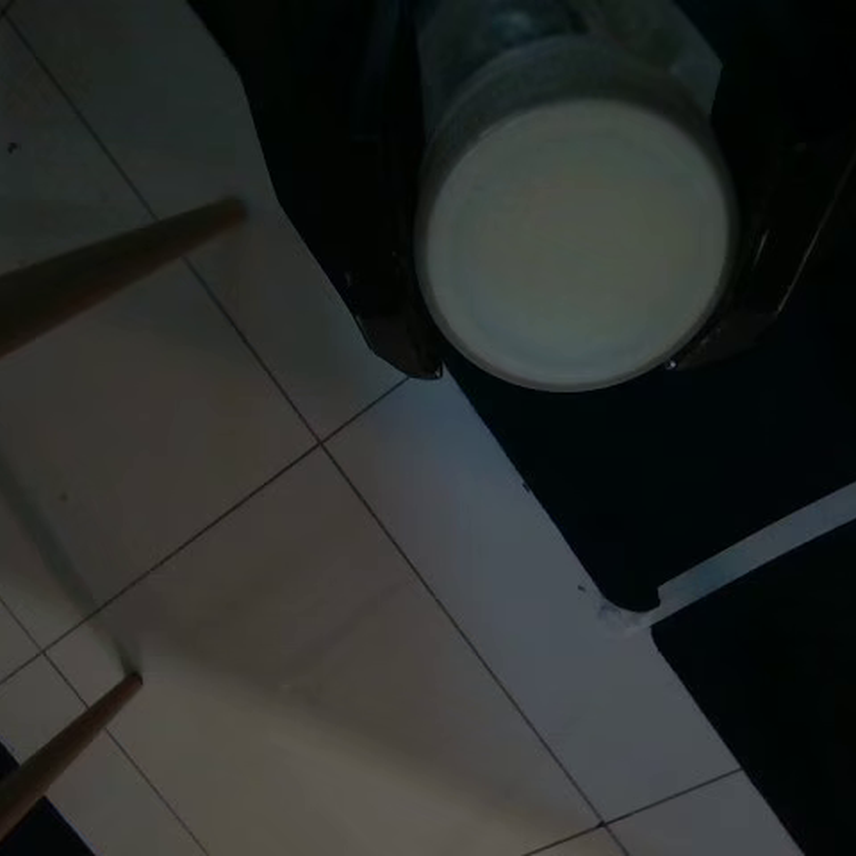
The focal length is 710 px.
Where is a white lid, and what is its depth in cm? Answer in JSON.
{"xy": [576, 232], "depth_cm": 6.9}
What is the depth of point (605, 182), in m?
0.066
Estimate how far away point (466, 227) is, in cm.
6.8
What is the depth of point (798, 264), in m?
0.077
